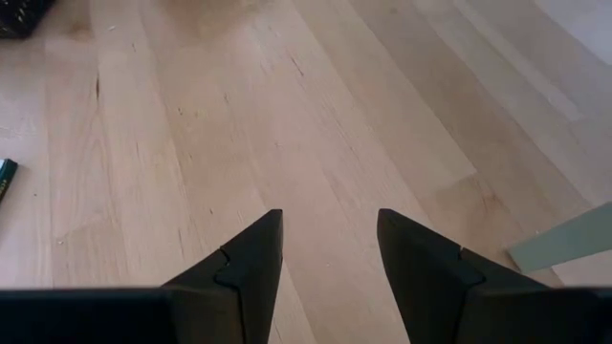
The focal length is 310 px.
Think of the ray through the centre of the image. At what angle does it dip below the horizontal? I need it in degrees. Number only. 64
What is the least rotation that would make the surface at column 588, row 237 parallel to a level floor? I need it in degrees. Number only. 1
